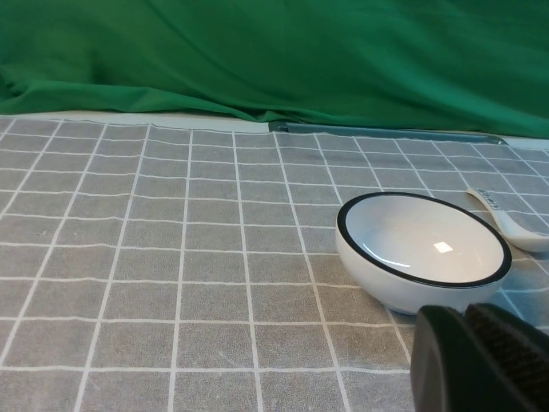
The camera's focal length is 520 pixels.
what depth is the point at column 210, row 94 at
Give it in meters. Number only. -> 0.630
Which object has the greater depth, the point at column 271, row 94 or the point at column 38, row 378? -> point at column 271, row 94
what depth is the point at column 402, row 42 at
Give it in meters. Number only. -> 0.627
